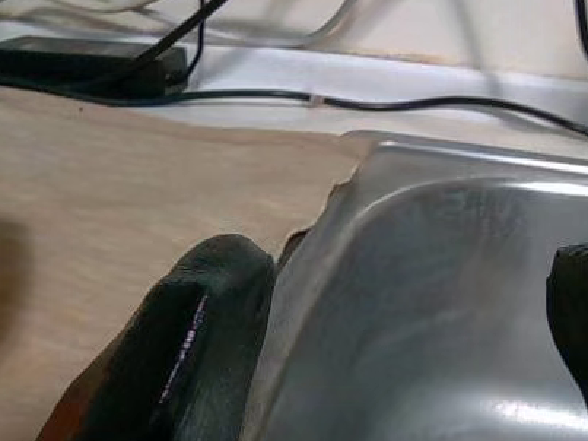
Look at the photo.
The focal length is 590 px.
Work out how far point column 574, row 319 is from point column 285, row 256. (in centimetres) approx. 15.0 centimetres
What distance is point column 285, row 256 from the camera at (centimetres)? approx. 23.2 centimetres
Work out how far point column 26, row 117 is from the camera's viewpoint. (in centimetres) approx. 37.8 centimetres
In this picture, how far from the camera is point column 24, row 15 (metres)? approx. 0.497 metres
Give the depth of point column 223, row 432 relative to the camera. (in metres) approx. 0.079 metres
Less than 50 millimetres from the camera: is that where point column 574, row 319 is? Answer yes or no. no
